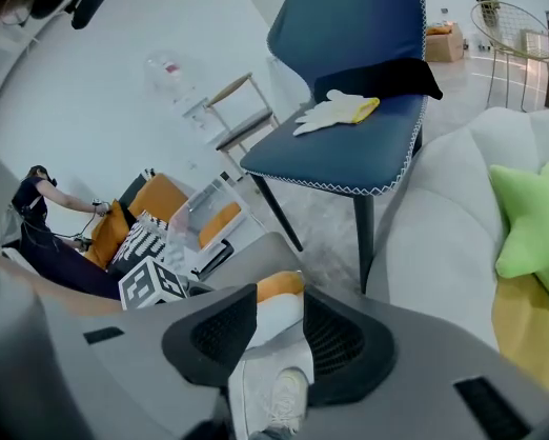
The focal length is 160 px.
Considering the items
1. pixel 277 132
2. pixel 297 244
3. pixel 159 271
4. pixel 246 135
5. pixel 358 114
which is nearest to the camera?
pixel 159 271

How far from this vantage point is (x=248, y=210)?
51.4cm

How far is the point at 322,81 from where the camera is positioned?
0.337 metres

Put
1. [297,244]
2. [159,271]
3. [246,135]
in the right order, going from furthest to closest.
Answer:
[246,135], [297,244], [159,271]

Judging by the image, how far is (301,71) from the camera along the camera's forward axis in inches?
14.96

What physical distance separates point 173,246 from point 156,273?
26.35 inches

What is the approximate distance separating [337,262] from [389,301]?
30.0cm

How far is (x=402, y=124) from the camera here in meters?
0.165

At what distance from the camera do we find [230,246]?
0.517 meters

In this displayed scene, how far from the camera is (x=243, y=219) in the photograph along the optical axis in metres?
0.511

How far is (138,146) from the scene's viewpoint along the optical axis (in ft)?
3.527

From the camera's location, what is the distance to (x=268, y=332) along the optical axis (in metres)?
0.274

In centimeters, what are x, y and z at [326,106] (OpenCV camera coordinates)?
(11.9, -26.1, 30.7)

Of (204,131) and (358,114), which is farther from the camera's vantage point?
(204,131)

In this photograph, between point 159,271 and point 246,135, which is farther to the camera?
point 246,135

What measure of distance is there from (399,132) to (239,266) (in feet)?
1.521

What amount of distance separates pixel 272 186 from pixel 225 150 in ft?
1.260

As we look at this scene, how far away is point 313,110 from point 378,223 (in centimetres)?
44.9

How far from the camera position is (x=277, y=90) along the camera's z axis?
140.1 centimetres

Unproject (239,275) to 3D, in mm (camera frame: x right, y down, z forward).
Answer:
(-97, 153, 425)

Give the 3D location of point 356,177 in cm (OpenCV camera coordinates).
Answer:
(9.2, -4.7, 16.3)

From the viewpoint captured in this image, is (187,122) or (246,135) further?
(187,122)

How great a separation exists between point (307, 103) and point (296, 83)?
1324 mm
